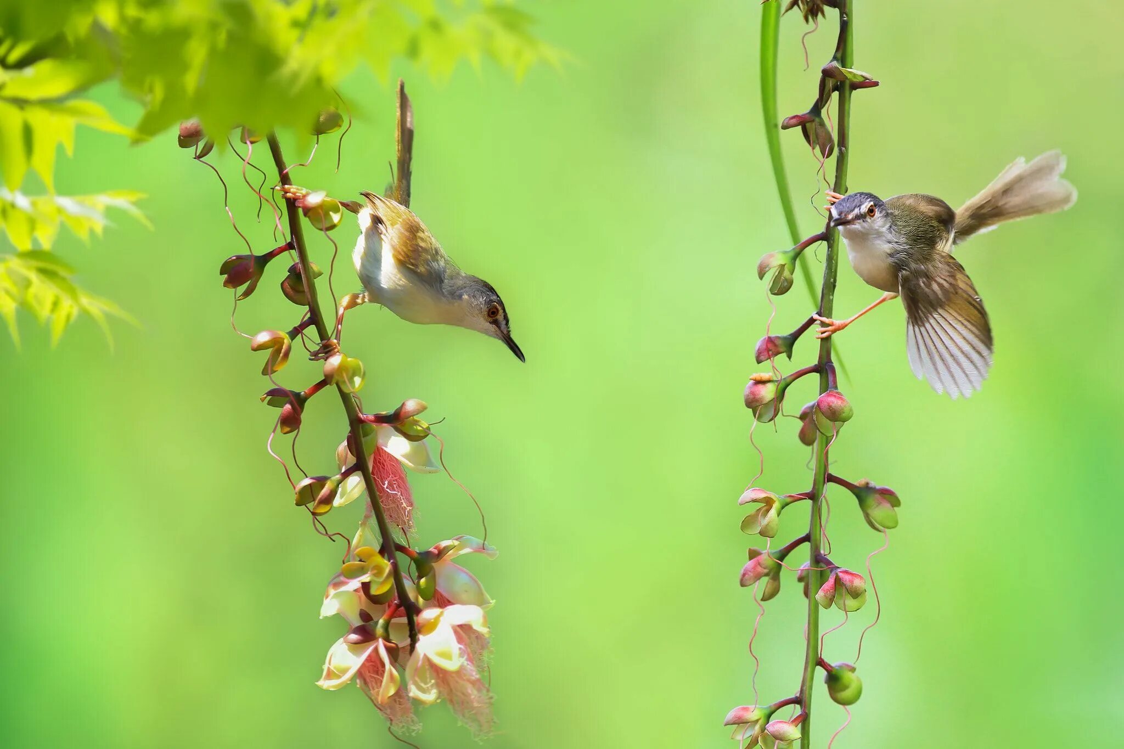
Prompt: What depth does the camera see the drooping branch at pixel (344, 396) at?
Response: 42.2 cm

